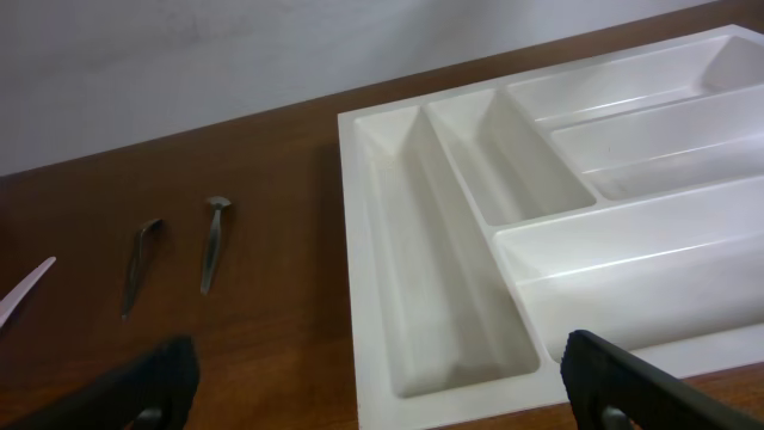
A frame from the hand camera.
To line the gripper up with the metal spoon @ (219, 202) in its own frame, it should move 182 millimetres left and 102 millimetres down.
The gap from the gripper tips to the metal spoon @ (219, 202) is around 379 millimetres.
